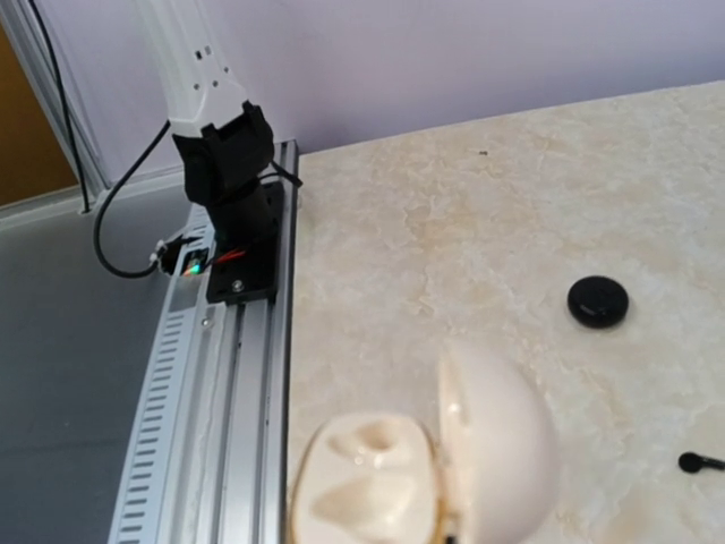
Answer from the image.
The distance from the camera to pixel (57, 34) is 26 in.
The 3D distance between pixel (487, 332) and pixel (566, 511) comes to 6 in.
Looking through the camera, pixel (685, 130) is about 25 in away.
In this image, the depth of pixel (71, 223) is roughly 29 in.
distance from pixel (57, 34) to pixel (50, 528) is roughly 23 in
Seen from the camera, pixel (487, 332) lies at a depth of 18 in.
